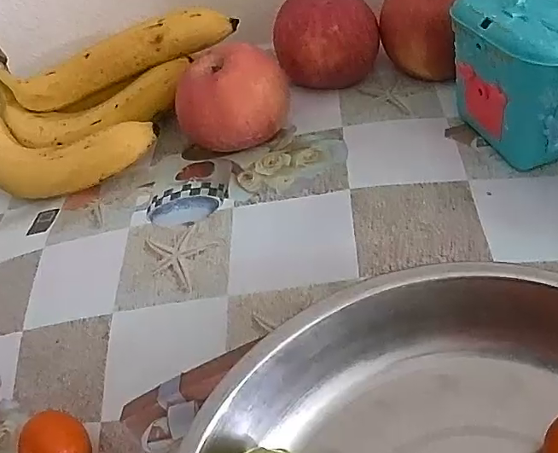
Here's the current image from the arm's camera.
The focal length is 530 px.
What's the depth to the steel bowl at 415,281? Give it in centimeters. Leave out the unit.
20.4
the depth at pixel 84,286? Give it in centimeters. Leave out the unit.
29.2
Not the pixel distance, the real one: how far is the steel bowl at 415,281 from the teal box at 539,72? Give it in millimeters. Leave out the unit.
124
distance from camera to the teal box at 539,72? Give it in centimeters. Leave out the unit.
22.5
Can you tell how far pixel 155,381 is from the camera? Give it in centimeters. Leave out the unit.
23.9
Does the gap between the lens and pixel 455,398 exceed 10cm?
Yes
